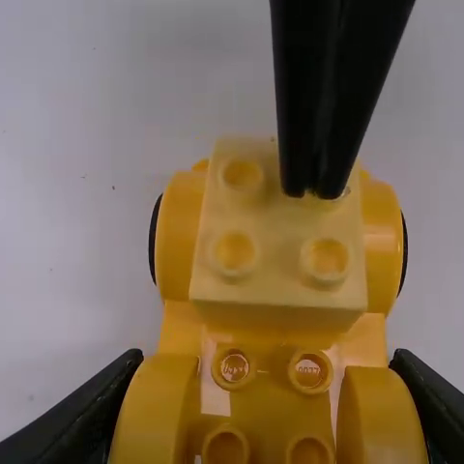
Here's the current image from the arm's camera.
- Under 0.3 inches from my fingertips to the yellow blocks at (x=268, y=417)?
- No.
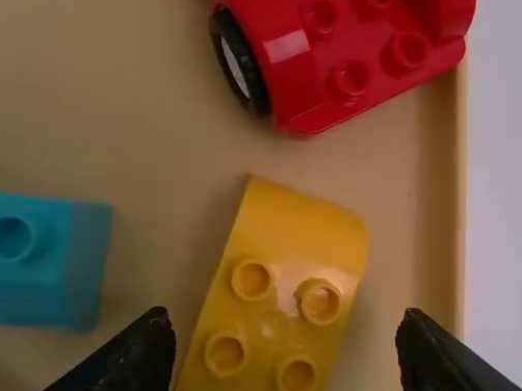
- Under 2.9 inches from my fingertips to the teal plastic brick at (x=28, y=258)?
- Yes.
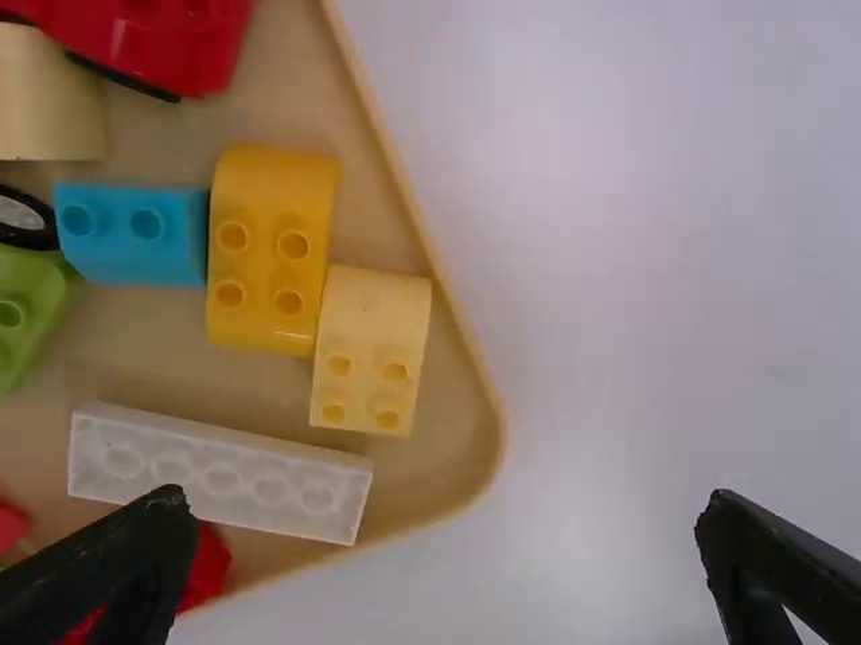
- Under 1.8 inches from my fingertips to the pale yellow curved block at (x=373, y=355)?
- No.
